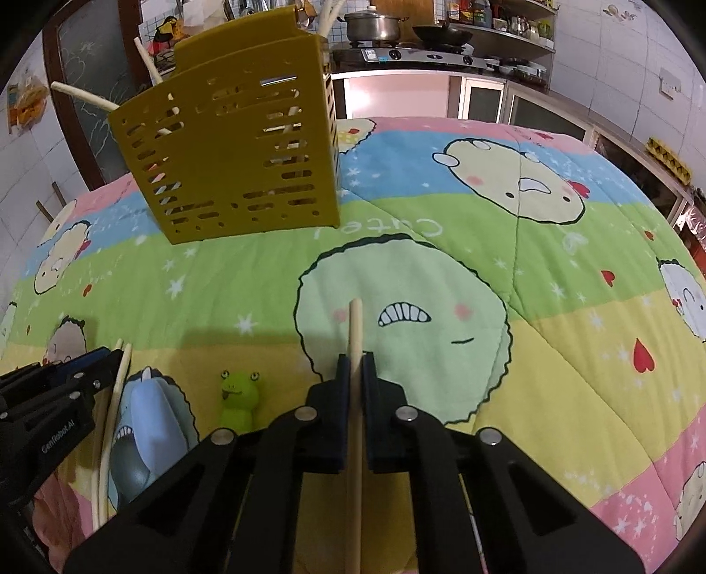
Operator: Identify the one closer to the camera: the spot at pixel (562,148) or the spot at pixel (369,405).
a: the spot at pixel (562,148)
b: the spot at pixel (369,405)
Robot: b
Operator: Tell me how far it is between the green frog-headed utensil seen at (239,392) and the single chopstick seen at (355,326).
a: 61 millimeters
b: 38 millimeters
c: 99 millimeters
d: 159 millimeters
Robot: a
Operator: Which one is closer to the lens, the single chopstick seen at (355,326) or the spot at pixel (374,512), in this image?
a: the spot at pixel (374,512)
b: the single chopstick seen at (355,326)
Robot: a
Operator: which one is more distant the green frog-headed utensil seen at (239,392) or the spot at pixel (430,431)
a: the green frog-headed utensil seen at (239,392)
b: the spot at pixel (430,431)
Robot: a
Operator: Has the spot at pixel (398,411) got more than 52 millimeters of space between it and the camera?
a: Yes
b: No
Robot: a
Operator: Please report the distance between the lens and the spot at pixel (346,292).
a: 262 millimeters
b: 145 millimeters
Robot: b
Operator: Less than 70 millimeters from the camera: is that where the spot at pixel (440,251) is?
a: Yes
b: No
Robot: b
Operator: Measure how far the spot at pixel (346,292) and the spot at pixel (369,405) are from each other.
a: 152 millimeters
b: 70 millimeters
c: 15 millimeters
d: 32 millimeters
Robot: b
